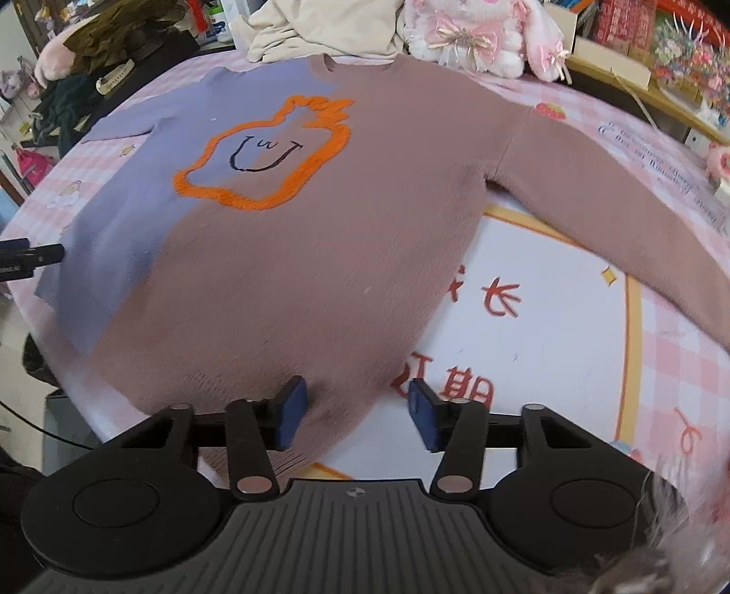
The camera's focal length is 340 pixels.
The distance between the lens and the pink checked tablecloth at pixel (566, 329) is 0.175 metres.
Pixel (417, 259) sits 0.200 metres from the camera.
The camera's distance to pixel (263, 96) comes out to 0.344 metres.
